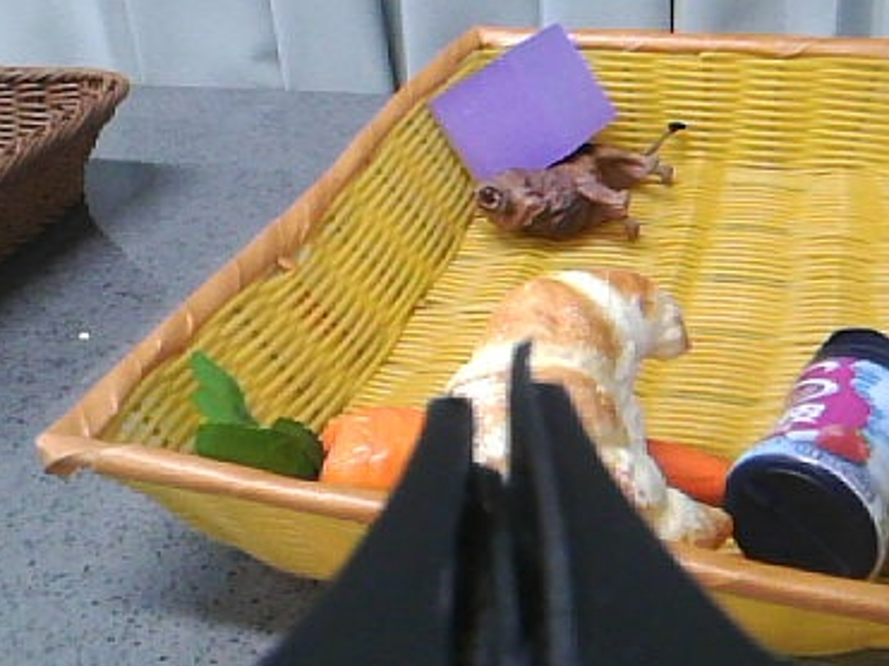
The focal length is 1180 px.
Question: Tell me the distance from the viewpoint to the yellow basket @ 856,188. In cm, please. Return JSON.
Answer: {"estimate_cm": 59.2}

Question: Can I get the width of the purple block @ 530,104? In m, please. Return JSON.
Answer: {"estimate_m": 0.056}

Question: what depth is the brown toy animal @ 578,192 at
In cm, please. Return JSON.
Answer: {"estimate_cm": 55.2}

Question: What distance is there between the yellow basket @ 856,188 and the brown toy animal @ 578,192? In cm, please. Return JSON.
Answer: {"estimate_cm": 14.8}

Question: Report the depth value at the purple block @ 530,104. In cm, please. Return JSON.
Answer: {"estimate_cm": 57.4}

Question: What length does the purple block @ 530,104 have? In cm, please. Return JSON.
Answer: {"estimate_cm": 7.9}

